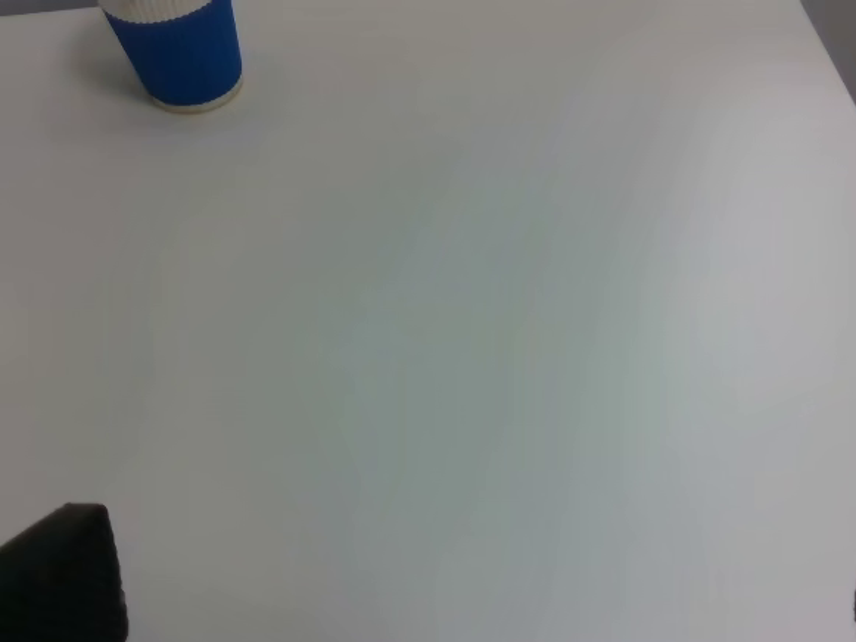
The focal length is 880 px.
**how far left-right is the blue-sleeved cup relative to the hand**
6.2 inches left

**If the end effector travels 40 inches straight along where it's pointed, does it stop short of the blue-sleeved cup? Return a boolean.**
false

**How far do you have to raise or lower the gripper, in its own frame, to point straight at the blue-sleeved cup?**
1.7 inches up

